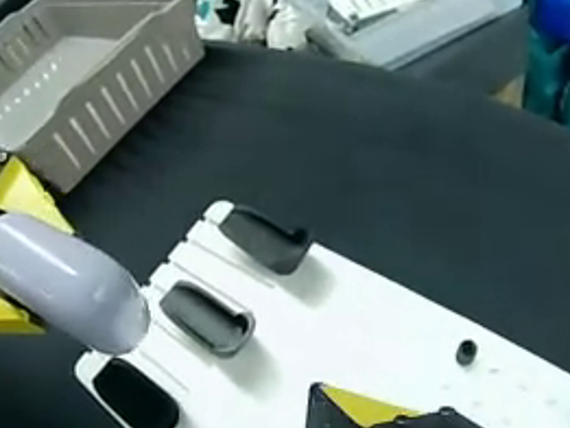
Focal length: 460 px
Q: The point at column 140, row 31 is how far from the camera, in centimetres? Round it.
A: 38 cm.
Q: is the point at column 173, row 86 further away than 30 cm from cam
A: Yes.
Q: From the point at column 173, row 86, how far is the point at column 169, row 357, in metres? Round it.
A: 0.29 m.
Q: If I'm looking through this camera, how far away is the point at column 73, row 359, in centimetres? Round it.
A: 28 cm.
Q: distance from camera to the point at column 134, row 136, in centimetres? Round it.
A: 42 cm.
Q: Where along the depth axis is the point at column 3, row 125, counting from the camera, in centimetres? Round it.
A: 51 cm.
